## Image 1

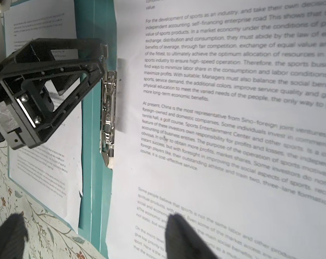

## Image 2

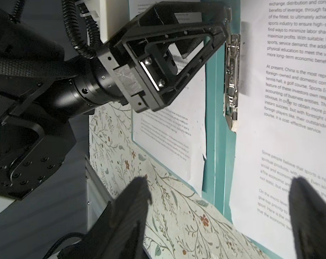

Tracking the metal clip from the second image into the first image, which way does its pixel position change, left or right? left
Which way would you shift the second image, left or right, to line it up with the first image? left
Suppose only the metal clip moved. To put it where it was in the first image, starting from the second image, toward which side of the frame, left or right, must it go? left
